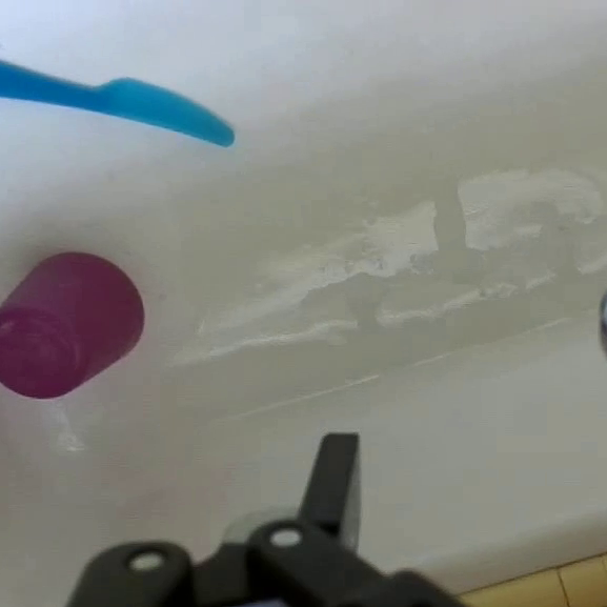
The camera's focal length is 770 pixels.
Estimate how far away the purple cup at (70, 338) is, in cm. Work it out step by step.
Physical size ≈ 7.3 cm
Edge pixels: (25, 277), (97, 373)
Size in pixels = √((97 − 25)² + (373 − 277)²) = 120 px
Depth = focal length × physical size / size in pixels = 770 × 7.3 / 120 = 46.8 cm
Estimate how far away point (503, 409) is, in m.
0.500
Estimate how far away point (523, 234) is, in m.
0.510
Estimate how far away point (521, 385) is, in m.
0.513
